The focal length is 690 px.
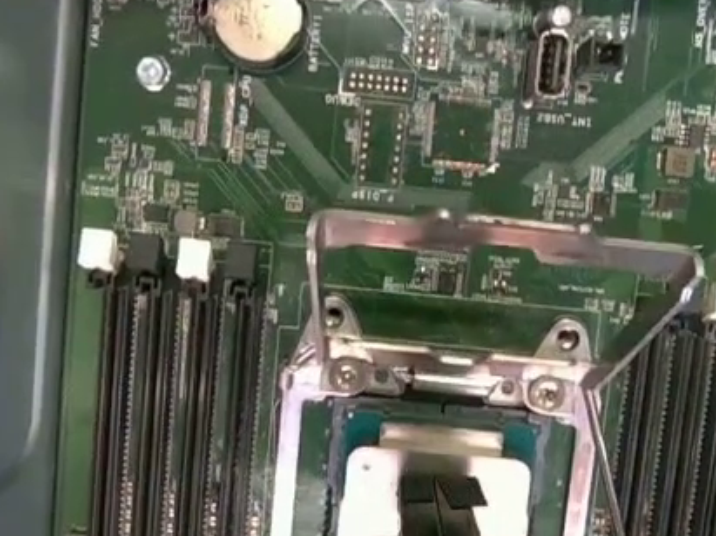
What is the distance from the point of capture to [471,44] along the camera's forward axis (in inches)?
6.25

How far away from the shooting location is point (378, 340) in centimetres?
16.6

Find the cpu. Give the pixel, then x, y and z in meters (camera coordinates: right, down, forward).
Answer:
(377, 489), at (0.005, 0.051, 0.161)

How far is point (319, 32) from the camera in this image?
0.160 meters

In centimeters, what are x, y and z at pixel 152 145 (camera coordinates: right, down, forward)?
(-4.8, -2.9, 16.4)

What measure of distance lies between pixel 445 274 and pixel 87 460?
0.097 meters

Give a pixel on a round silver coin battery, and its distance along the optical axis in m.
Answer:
(260,13), 0.154 m

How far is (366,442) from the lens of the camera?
16.3 cm

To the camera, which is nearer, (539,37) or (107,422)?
(539,37)

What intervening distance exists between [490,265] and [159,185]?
81mm

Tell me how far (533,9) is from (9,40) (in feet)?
0.369

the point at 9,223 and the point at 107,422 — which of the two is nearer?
the point at 9,223

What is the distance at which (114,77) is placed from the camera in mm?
162

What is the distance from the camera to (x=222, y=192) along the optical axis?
6.49 inches

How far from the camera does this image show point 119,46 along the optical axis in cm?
16.2

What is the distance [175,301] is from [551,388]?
0.091m

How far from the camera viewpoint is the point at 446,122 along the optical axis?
161 millimetres

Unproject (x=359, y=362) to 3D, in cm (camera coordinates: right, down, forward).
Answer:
(0.1, 2.2, 16.3)
